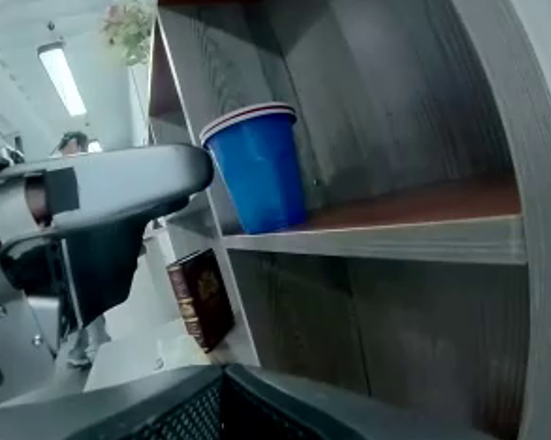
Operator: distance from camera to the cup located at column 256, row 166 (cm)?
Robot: 19.1 centimetres
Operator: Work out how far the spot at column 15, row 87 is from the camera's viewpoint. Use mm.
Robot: 1915 millimetres
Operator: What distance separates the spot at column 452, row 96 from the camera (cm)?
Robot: 17.7 centimetres
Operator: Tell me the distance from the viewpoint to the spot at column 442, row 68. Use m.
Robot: 0.176 metres
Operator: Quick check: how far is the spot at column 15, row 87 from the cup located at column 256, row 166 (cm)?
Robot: 323.6 centimetres
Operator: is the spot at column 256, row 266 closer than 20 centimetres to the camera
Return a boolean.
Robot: False
